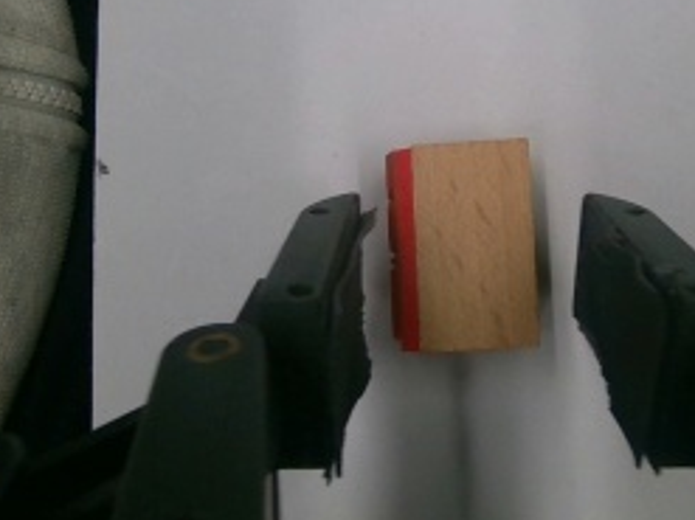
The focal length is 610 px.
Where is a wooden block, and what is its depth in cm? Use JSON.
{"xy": [462, 223], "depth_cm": 10.3}
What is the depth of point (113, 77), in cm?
12.9
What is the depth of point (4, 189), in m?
0.164
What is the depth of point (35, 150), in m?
0.171
